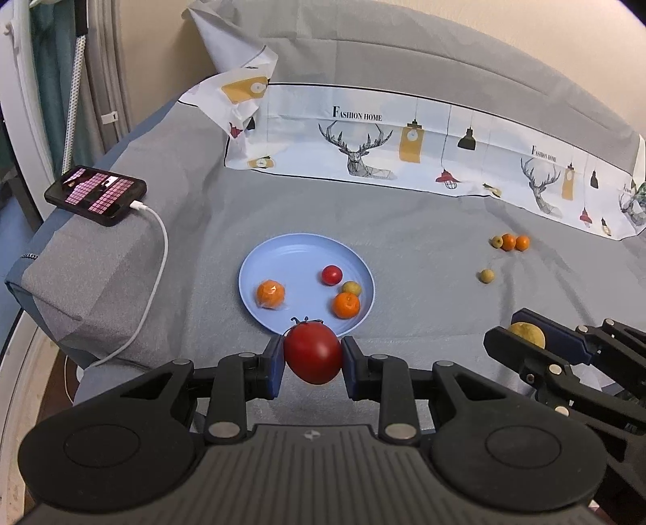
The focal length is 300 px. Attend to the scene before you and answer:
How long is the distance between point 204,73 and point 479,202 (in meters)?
0.883

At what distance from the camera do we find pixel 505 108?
2.037ft

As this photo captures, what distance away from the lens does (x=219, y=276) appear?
439 millimetres

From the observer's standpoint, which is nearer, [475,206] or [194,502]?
[194,502]

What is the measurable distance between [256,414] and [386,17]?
0.842m

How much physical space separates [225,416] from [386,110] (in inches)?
30.50

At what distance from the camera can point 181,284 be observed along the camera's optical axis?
383mm

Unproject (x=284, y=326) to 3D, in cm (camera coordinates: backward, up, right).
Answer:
(-39.3, -7.4, -4.0)

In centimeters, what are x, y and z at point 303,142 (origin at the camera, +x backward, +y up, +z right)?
(-72.4, 33.0, -2.9)

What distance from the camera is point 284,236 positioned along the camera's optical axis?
1.563 ft

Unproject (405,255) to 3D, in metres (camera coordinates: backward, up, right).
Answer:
(-0.519, 0.027, 0.162)

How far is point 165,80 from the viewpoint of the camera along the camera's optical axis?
2.477 ft

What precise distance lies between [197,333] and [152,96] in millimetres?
900

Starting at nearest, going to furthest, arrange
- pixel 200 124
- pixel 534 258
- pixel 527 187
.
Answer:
pixel 200 124
pixel 534 258
pixel 527 187

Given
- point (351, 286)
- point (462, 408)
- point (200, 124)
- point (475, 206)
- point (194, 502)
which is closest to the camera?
point (194, 502)

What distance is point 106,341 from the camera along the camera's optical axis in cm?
24.1

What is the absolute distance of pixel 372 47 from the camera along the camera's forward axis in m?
0.568

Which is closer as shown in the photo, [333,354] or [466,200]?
[333,354]

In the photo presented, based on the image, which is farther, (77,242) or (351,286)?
(351,286)

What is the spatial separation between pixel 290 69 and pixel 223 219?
0.411m

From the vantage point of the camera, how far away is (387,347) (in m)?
0.394

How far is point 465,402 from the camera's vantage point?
0.067m

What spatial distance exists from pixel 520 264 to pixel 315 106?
0.602 m
